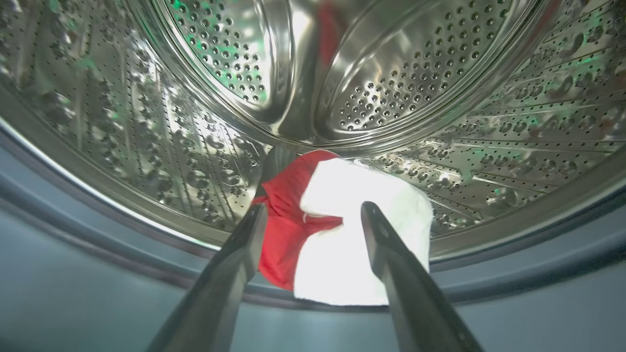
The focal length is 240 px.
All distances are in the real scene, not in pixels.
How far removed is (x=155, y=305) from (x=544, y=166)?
34.8cm

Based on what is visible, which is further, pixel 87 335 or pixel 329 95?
pixel 329 95

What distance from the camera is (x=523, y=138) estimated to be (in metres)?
0.258

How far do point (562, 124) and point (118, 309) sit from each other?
15.39 inches

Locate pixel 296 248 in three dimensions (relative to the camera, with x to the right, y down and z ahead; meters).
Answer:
(-0.010, 0.034, 0.136)

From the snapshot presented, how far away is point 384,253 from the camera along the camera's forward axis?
79mm

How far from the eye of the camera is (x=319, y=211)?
5.25 inches

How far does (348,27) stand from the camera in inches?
11.95

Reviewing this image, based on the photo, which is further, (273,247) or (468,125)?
(468,125)

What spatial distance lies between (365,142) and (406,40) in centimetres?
15.5

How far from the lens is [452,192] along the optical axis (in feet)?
0.983

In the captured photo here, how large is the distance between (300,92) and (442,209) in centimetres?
26.4

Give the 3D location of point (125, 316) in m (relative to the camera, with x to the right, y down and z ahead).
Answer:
(-0.096, 0.064, 0.117)

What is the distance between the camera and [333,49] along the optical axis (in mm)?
328

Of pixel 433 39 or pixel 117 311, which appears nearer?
pixel 117 311

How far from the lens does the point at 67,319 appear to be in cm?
10.5

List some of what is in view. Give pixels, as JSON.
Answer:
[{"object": "grey rubber ring", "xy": [73, 294]}]

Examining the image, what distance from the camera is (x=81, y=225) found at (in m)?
0.127
